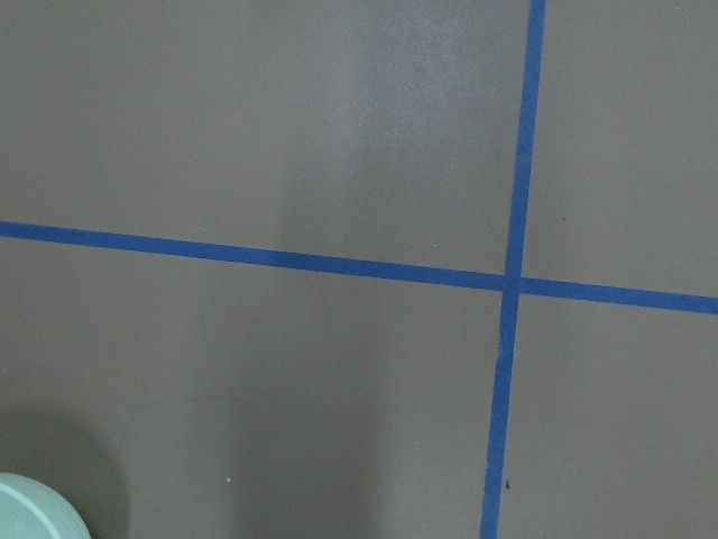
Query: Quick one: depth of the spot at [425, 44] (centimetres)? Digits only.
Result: 34
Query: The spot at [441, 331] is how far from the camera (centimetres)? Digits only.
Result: 33
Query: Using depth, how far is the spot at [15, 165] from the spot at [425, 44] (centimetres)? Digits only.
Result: 29
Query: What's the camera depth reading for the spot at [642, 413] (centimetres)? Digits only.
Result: 32
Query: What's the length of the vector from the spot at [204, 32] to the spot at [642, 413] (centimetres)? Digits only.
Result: 37
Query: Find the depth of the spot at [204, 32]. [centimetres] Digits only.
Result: 35
